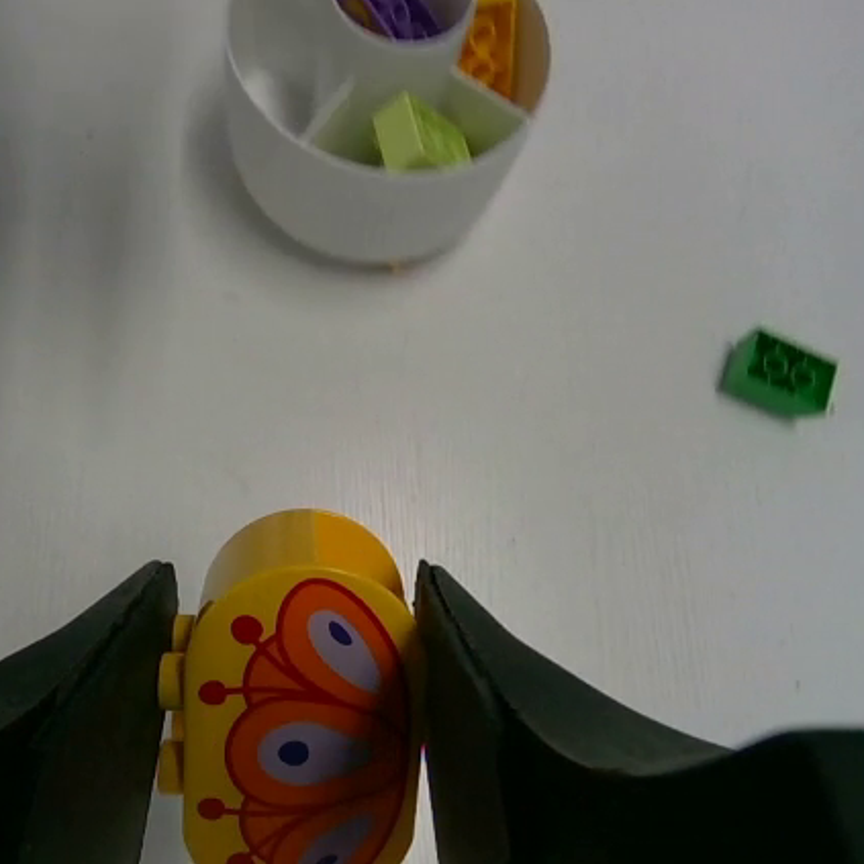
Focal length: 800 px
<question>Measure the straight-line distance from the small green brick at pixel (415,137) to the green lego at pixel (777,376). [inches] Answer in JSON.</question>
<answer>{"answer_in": 9.1}</answer>
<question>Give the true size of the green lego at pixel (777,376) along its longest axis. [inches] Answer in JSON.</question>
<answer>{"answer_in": 2.2}</answer>
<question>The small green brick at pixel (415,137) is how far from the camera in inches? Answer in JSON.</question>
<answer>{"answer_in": 13.3}</answer>
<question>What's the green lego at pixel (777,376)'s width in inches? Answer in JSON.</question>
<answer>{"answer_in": 1.5}</answer>
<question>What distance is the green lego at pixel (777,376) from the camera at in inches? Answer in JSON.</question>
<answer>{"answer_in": 16.4}</answer>
